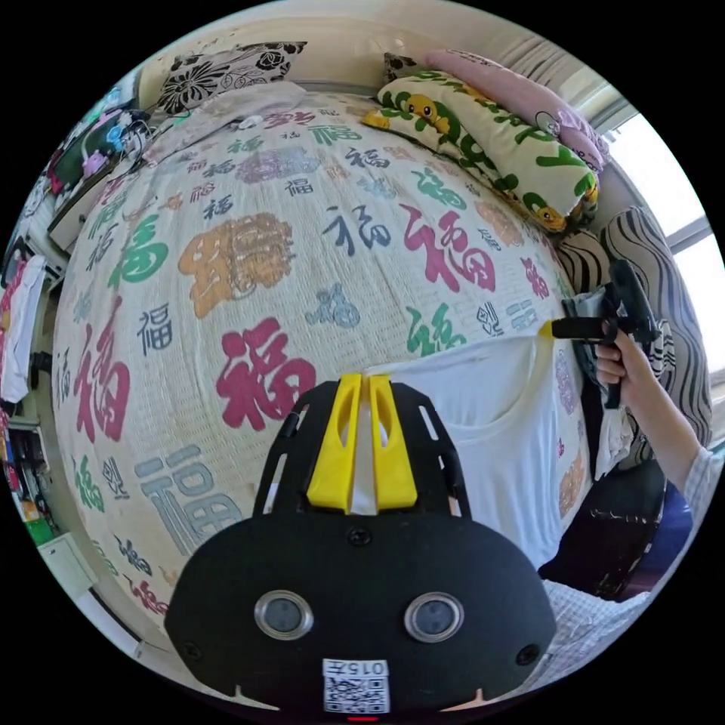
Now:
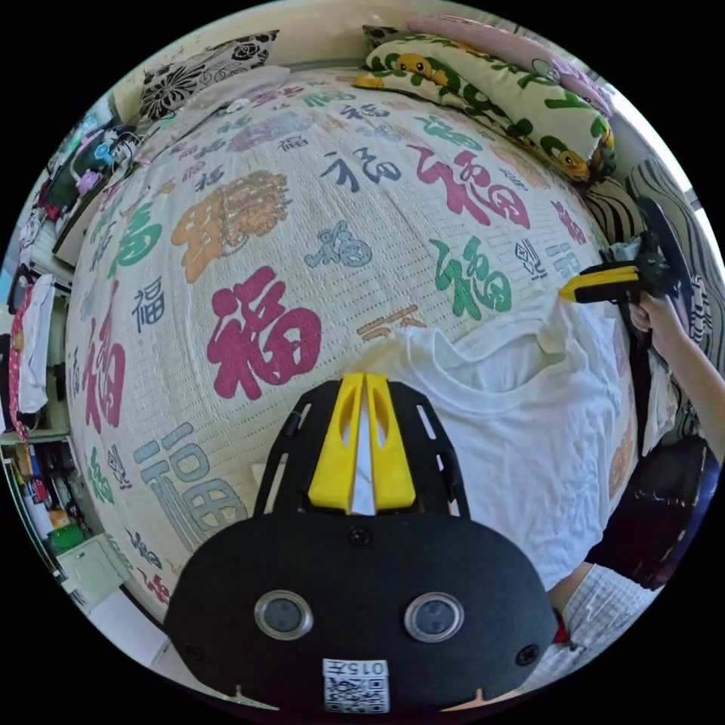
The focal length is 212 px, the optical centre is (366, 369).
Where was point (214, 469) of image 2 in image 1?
[218, 486]
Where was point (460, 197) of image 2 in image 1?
[437, 264]
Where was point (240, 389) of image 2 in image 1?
[246, 421]
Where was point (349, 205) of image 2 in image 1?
[344, 268]
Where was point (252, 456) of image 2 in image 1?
[255, 477]
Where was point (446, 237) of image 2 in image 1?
[420, 305]
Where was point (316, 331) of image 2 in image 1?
[312, 379]
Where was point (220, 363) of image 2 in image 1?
[228, 398]
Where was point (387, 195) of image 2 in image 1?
[377, 261]
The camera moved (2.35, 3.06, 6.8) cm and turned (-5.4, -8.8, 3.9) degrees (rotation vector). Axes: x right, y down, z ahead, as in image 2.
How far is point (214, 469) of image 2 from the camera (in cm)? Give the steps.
Match in image 1: (218, 486)
Lens distortion: too large to triangulate
Depth by eye ≈ 19.3 cm
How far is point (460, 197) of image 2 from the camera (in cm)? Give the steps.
Match in image 1: (437, 264)
Lens distortion: too large to triangulate
Depth by eye ≈ 25.3 cm
